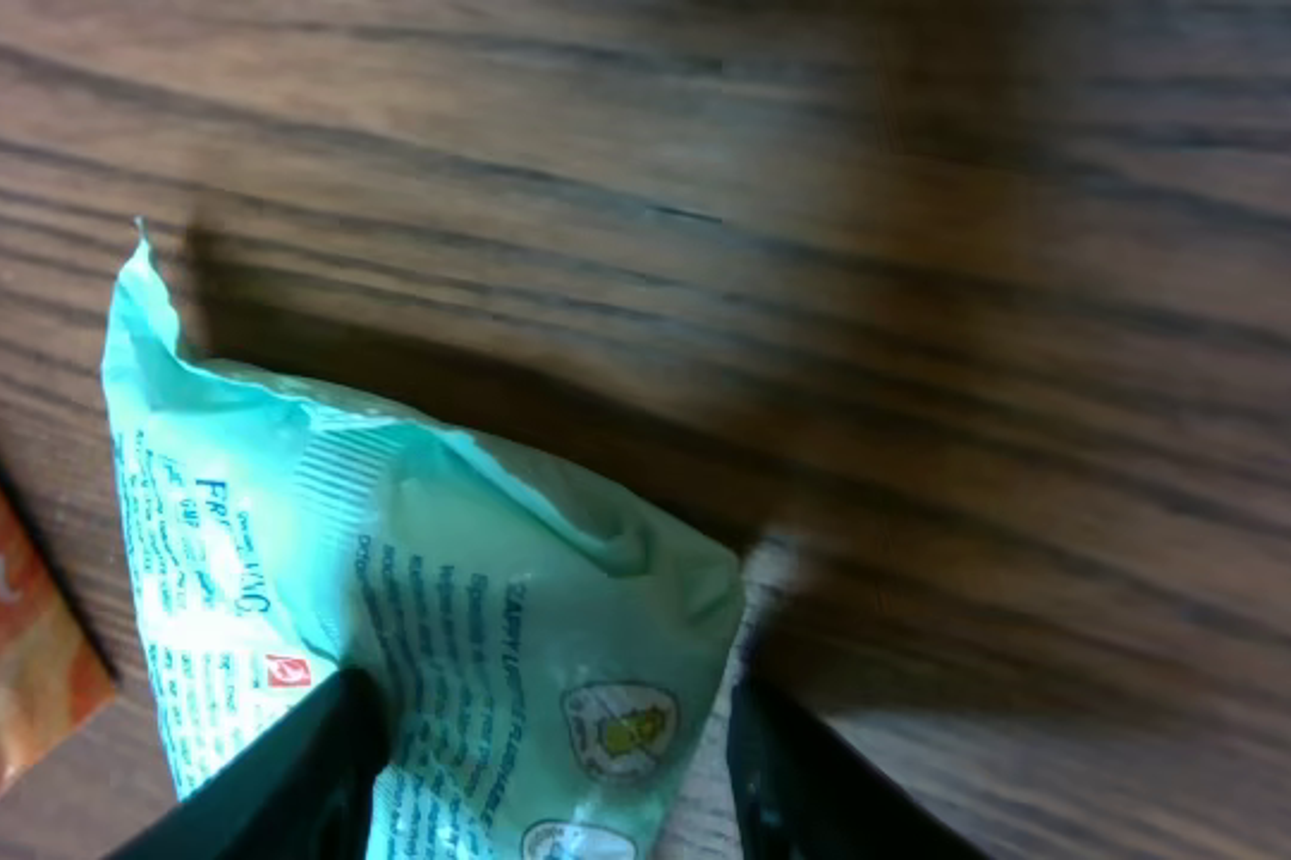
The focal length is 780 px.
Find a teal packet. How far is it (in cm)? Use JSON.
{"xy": [359, 536], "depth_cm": 8.6}
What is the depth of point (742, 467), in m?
0.09
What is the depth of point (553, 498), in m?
0.08
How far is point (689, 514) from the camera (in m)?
0.09
